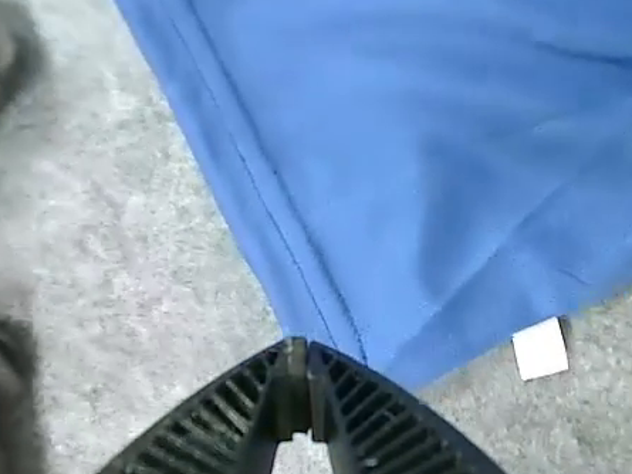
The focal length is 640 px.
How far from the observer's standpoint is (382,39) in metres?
0.19

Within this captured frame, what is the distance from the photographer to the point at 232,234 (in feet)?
0.66

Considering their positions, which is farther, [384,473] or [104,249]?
[104,249]

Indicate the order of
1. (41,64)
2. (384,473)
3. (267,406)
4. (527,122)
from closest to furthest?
(384,473) < (267,406) < (527,122) < (41,64)

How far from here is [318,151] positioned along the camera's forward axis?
0.638 ft

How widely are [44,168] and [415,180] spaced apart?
12.0cm

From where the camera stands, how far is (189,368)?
0.683 feet

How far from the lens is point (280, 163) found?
0.648 feet

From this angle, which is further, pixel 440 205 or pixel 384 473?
pixel 440 205

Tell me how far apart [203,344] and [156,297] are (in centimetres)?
2.1

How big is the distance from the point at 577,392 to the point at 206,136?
0.13 m

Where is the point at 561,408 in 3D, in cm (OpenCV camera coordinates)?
(7.2, 5.0, 18.7)

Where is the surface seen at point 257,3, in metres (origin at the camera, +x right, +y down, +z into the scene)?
(-0.017, -0.070, 0.195)

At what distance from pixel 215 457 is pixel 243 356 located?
0.11 meters

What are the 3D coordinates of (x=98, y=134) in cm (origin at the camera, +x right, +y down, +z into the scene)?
(-6.9, -3.3, 20.9)

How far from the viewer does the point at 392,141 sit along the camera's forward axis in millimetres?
190

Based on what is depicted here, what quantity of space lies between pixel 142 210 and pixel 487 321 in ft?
0.37

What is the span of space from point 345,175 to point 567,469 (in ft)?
0.35

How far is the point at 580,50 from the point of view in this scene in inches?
7.03

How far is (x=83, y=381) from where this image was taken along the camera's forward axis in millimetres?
216

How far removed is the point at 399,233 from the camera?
19.2 cm

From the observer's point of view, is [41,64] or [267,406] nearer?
[267,406]

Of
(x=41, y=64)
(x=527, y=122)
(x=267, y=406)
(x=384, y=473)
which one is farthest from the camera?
(x=41, y=64)
